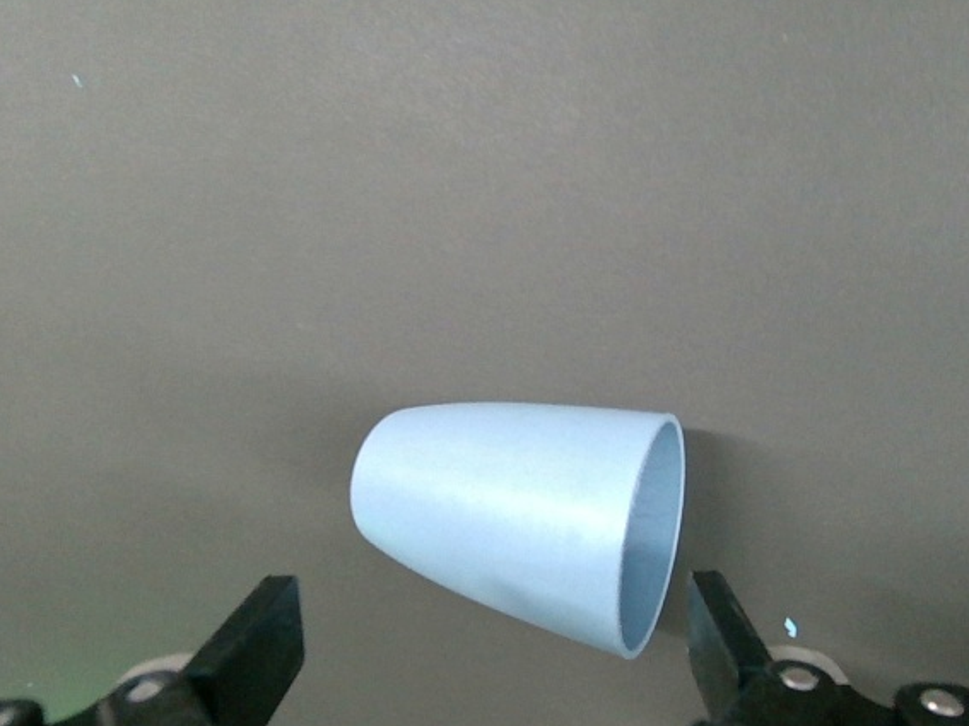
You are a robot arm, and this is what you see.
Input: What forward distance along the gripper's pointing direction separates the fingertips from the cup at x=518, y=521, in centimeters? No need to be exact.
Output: about 3cm
